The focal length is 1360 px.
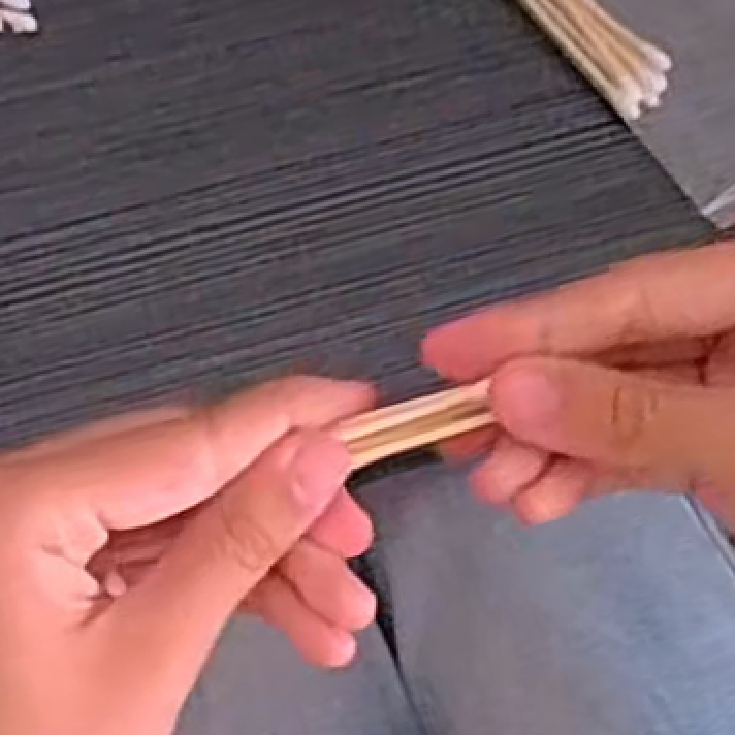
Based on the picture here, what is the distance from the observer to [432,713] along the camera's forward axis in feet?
1.307

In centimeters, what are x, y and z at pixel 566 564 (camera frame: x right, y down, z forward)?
(5.5, 5.4, 37.4)

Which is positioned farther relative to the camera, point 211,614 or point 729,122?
point 729,122

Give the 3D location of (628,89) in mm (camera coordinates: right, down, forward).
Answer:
(78, -82, 406)

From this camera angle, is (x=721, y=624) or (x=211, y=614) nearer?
(x=211, y=614)

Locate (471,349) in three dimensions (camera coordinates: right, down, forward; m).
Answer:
(0.021, -0.003, 0.276)

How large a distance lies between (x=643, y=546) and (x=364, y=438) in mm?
136

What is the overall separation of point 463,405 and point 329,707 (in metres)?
0.133

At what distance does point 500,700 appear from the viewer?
0.379 metres

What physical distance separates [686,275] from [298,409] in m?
0.081

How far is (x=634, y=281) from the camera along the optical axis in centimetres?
26.9

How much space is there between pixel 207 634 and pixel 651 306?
108 mm

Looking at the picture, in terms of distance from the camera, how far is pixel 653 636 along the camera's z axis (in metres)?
0.371

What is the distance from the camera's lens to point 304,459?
26.8cm

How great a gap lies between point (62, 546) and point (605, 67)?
0.791 feet

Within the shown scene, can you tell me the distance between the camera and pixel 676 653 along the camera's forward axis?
0.372 meters

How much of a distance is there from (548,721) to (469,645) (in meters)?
0.030

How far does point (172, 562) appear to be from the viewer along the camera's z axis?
0.841 feet

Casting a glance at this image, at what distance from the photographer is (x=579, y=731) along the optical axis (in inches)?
14.48

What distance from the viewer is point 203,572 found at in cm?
25.9
